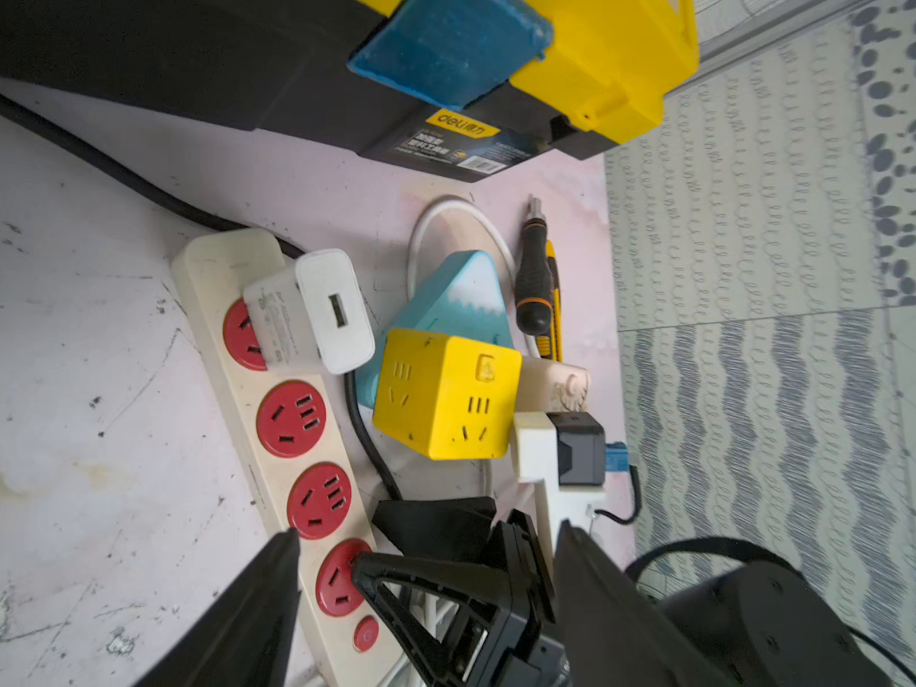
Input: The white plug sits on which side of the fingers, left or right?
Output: Left
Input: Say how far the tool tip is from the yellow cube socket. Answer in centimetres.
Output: 10.0 centimetres
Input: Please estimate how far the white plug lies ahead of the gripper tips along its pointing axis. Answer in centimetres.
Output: 7.5 centimetres
